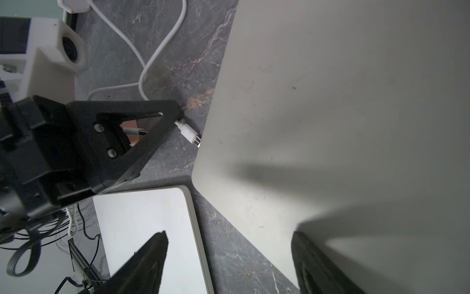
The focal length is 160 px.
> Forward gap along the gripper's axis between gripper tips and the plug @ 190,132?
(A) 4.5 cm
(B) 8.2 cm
B
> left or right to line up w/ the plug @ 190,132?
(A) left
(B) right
A
